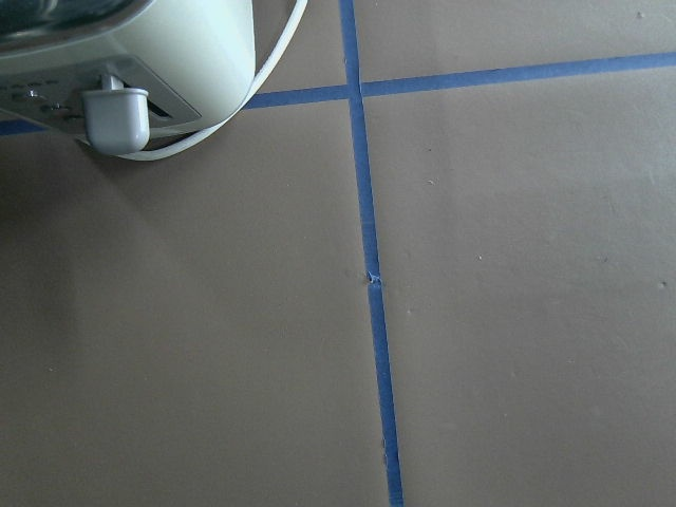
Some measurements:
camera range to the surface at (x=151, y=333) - 34 centimeters
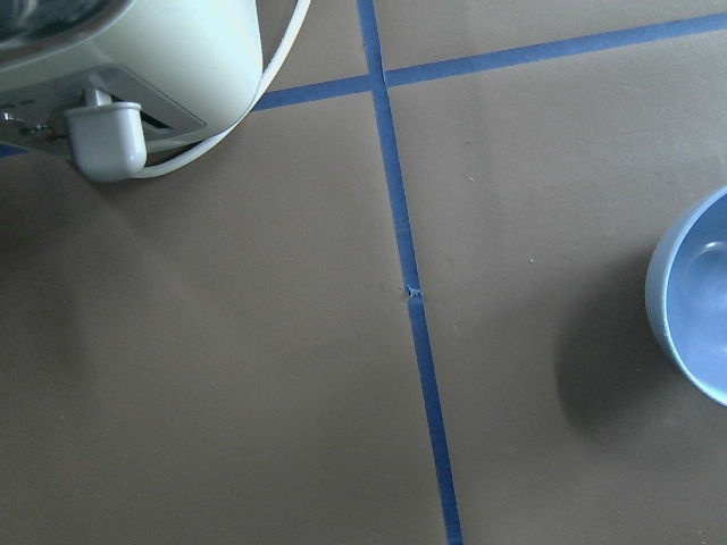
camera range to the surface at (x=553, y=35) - 31 centimeters
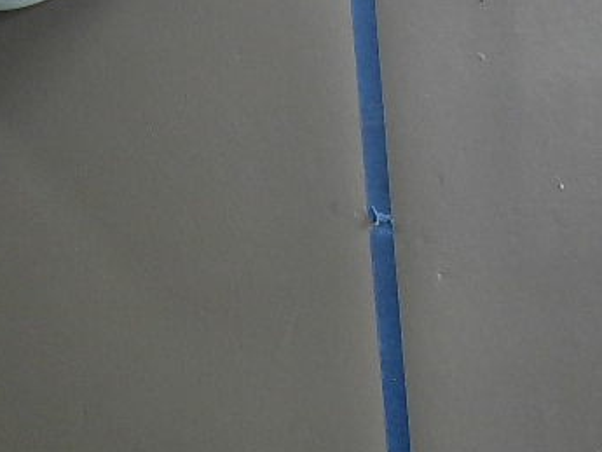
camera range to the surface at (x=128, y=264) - 33 centimeters
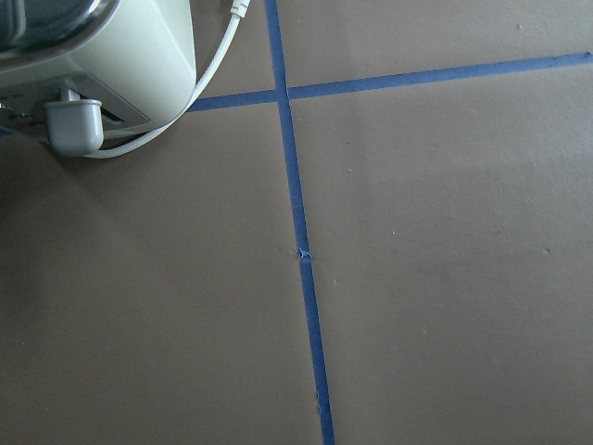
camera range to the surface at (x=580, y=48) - 36 centimeters
